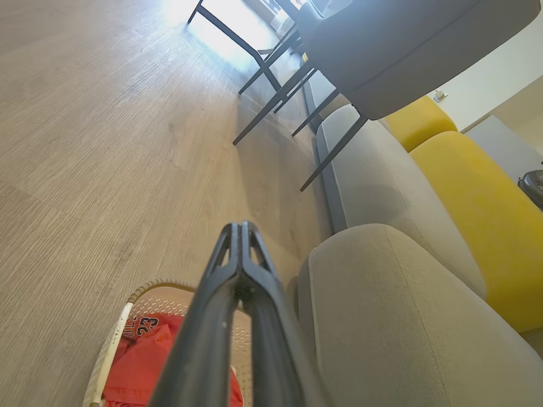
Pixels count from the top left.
As far as I can tell, the spot at (56, 308) is 41.7cm from the camera.
Depth comparison of the spot at (307, 187) and the spot at (388, 31): the farther is the spot at (307, 187).
In this image, the depth of the spot at (299, 135) is roughly 167.2cm.
